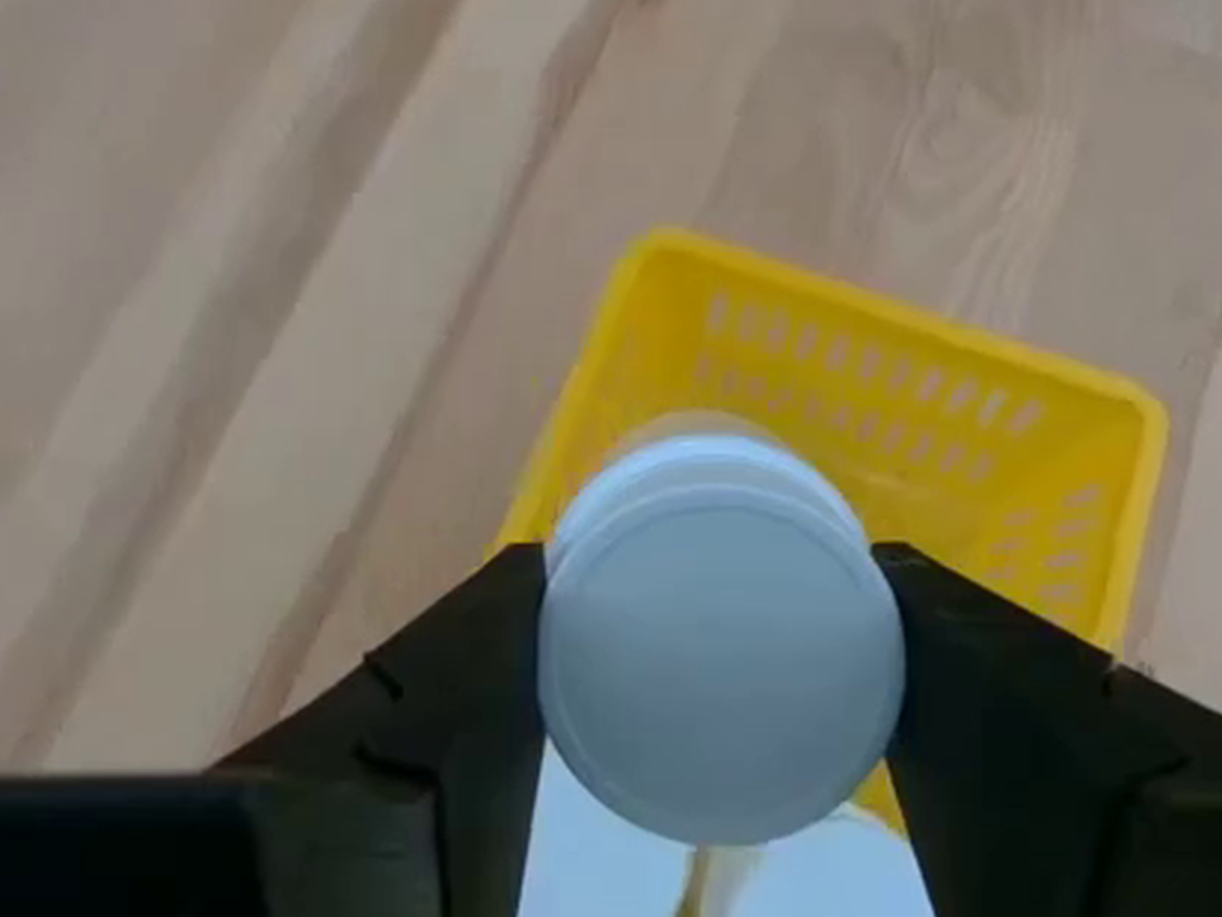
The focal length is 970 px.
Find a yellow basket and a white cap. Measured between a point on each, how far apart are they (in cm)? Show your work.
Yellow basket: at (989, 443), depth: about 21.6 cm
White cap: at (716, 639), depth: about 9.2 cm
Difference across the image: about 7.7 cm
Depth difference = 21.6 - 9.2 = 12.4 cm
Distance = sqrt(difference across the image^2 + depth difference^2) = sqrt(7.7^2 + 12.4^2) = 14.6 cm
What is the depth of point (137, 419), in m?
0.253
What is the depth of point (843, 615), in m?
0.091
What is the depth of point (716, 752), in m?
0.092
